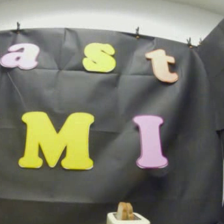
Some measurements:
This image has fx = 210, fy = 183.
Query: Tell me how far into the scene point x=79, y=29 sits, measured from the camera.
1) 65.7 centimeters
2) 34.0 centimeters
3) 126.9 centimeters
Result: 3
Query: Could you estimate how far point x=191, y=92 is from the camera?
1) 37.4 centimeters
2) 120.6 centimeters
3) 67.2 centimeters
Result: 2
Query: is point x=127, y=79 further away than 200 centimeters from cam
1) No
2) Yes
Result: 1
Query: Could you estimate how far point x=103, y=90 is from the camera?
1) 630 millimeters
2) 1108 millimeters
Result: 2
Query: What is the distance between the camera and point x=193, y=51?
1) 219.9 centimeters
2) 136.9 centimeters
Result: 2
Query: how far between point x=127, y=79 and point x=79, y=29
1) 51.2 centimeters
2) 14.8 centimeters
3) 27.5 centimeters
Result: 1
